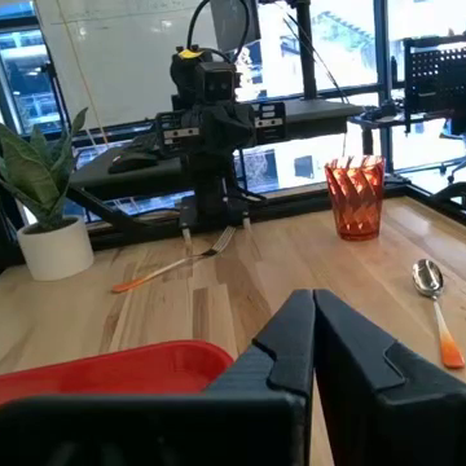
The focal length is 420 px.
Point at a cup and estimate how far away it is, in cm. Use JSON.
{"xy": [352, 172], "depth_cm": 61.2}
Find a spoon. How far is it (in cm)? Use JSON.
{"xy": [427, 276], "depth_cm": 48.0}
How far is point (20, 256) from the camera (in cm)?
70.4
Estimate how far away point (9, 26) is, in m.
3.111
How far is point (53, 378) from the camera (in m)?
0.372
